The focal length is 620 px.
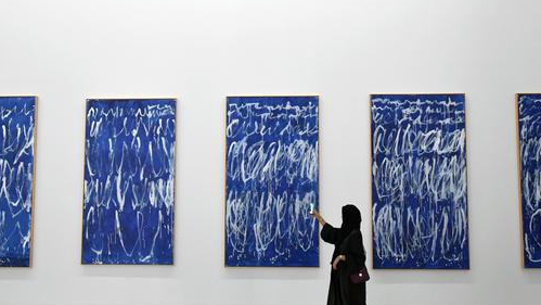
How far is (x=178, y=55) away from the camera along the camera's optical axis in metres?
10.2

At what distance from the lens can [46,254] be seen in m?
10.1

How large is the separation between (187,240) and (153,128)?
1860mm

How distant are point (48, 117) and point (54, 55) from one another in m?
1.03

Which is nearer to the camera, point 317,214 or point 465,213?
point 317,214

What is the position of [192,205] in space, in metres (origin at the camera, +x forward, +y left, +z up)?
(9.99, 1.24, -0.84)

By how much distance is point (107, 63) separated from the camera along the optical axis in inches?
404

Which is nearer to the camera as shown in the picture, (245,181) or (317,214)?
(317,214)

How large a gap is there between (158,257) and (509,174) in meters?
5.63

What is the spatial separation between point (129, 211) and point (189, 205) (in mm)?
940

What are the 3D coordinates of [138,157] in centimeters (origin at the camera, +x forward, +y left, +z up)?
(1005, 211, -9)

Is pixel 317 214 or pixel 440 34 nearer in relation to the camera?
pixel 317 214

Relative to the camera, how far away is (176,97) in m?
10.1

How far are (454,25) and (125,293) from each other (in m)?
6.75

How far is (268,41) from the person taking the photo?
33.2ft

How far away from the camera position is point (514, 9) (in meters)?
9.87

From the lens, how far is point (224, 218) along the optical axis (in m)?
9.88

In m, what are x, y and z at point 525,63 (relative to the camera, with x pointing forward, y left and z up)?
(9.79, -4.04, 1.41)

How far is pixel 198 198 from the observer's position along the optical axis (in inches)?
394

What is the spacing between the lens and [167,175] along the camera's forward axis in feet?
32.8

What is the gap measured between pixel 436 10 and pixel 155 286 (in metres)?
6.26
